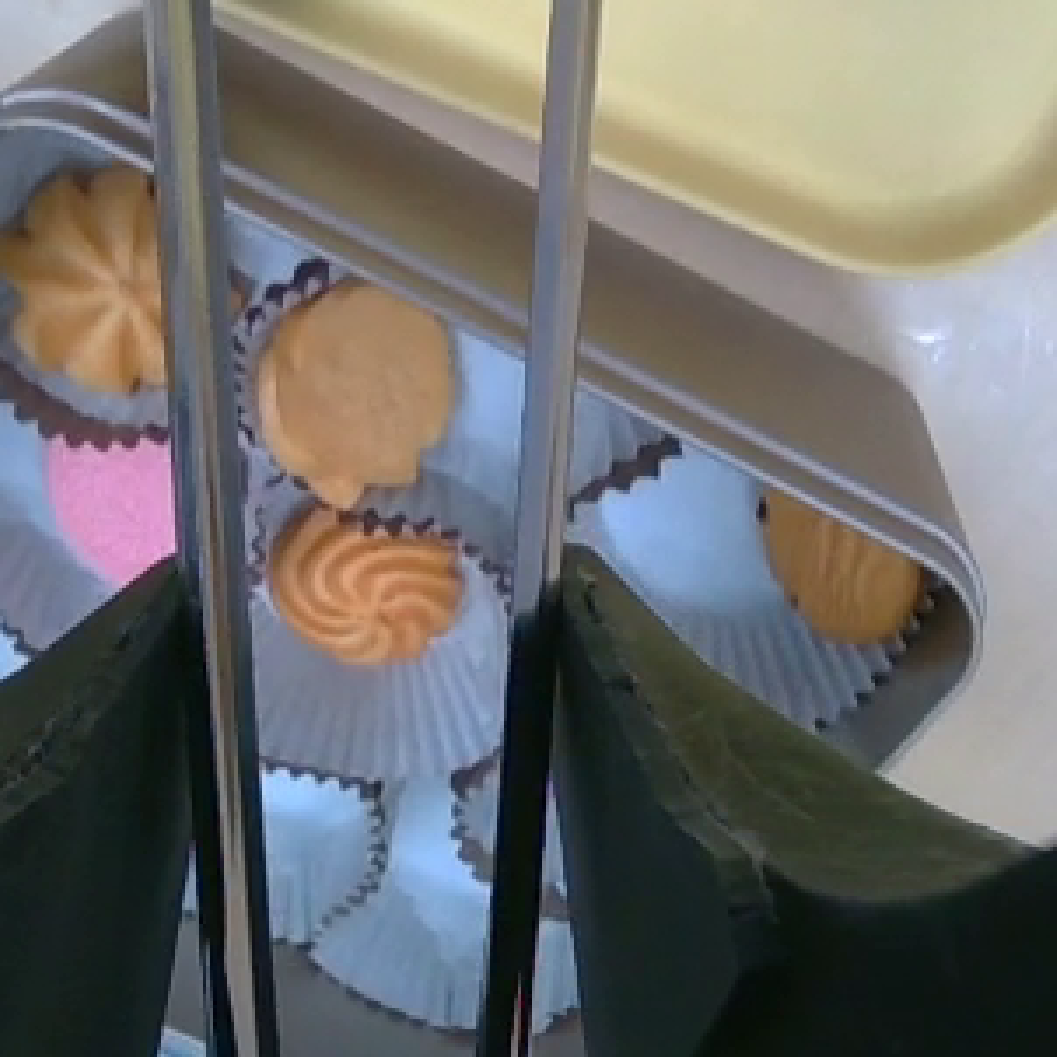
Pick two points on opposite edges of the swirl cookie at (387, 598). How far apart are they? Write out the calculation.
Physical span ≈ 4.0 cm
Endpoints: (272, 568), (458, 617)
Span in the image = √((458 - 272)² + (617 - 568)²) = 192 px
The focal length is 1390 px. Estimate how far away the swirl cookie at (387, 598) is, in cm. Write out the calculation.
Depth = focal length × physical span / span in the image = 1390 × 4.0 / 192 = 29.0 cm
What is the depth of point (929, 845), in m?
0.07
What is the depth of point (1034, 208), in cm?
23.9
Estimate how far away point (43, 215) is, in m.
0.25
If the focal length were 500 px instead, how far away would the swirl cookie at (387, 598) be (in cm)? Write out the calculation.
Depth = focal length × physical span / span in the image = 500 × 4.0 / 192 = 10.4 cm
